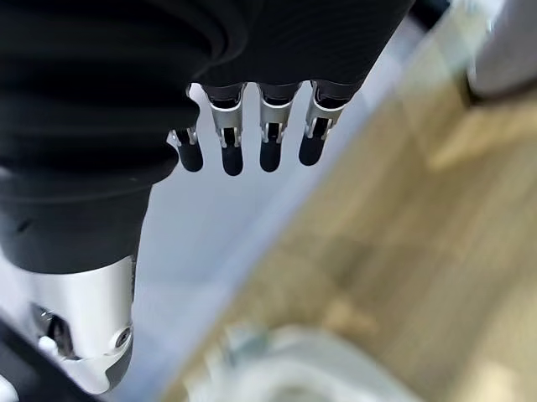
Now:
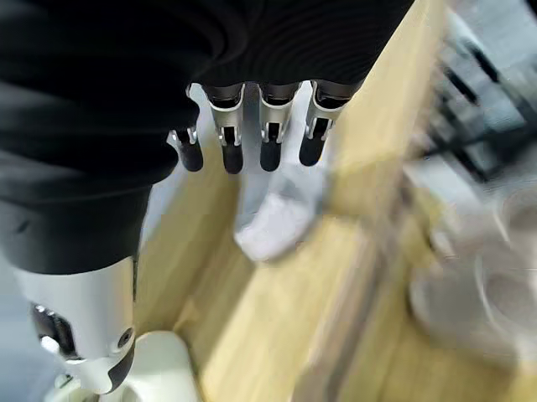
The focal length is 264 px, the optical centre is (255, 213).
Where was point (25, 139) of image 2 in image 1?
on the gripper
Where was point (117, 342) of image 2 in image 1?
on the gripper
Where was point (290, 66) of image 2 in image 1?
on the gripper
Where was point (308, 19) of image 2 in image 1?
on the gripper
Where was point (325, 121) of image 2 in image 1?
on the gripper
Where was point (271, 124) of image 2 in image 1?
on the gripper
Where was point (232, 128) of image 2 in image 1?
on the gripper
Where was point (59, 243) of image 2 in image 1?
on the gripper
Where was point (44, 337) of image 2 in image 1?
on the gripper
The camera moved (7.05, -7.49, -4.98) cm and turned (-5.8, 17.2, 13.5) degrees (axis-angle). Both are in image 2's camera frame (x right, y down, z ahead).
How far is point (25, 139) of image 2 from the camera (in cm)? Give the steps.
Match in image 1: it moves with the camera, so can't triangulate
Estimated depth ≈ 4.5 cm
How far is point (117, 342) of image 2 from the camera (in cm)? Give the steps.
Match in image 1: it moves with the camera, so can't triangulate
Estimated depth ≈ 7.2 cm
